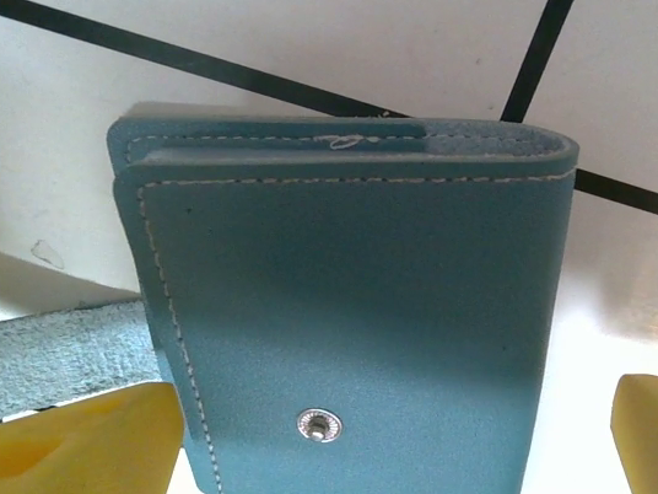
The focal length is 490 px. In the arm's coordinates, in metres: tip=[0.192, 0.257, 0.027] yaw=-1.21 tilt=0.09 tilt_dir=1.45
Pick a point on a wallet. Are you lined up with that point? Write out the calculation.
Wallet: pixel (350, 275)
Spot straight below the gripper: (394, 405)
Offset right in the image ~ -0.006 m
Offset up in the image ~ 0.031 m
Image right, in the arm's axes = (cos(yaw), sin(yaw)) = (cos(-1.21), sin(-1.21)) = (0.353, -0.936)
Image up, in the arm's axes = (-sin(yaw), cos(yaw)) = (0.936, 0.353)
Move = offset right * image right + offset up * image up = -0.006 * (0.353, -0.936) + 0.031 * (0.936, 0.353) = (0.027, 0.017) m
Target = tip + move = (0.192, 0.257) + (0.027, 0.017) = (0.219, 0.274) m
Length of the move = sqrt(0.027**2 + 0.017**2) = 0.032 m
Lined up (within 0.02 m)? 0.032 >= 0.02, so no
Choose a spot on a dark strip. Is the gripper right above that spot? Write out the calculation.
Dark strip: pixel (562, 5)
Spot straight below the gripper: (394, 405)
Offset right in the image ~ 0.027 m
Offset up in the image ~ 0.069 m
Image right, in the arm's axes = (cos(yaw), sin(yaw)) = (cos(-1.21), sin(-1.21)) = (0.353, -0.936)
Image up, in the arm's axes = (-sin(yaw), cos(yaw)) = (0.936, 0.353)
Move = offset right * image right + offset up * image up = 0.027 * (0.353, -0.936) + 0.069 * (0.936, 0.353) = (0.074, -0.001) m
Target = tip + move = (0.192, 0.257) + (0.074, -0.001) = (0.266, 0.256) m
Length of the move = sqrt(0.074**2 + (-0.001)**2) = 0.074 m
Lined up (within 0.02 m)? 0.074 >= 0.02, so no
